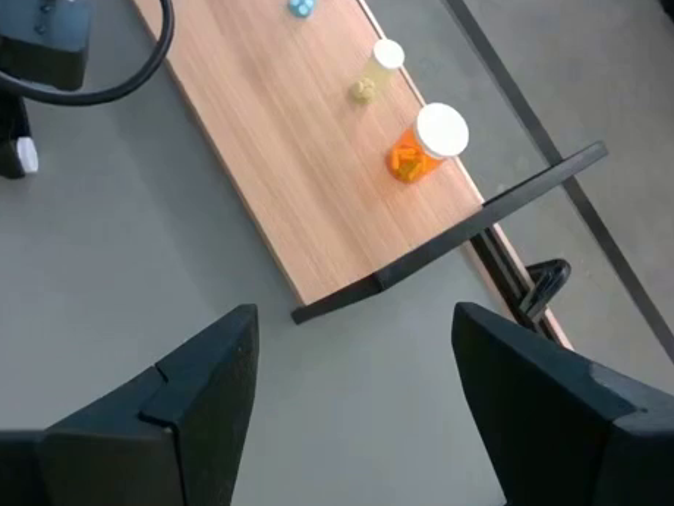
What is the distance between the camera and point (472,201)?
About 441 mm.
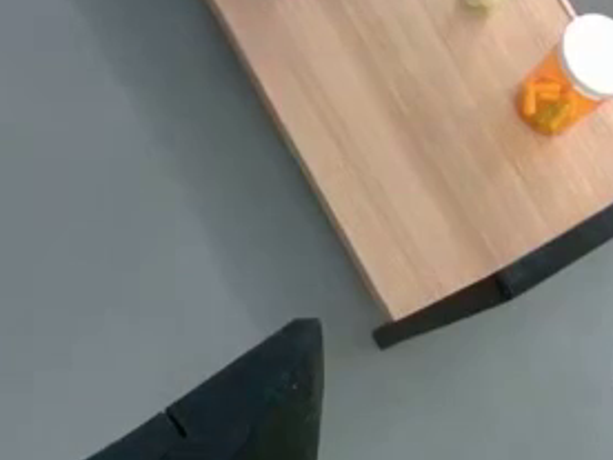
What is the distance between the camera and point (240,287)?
About 403 mm.
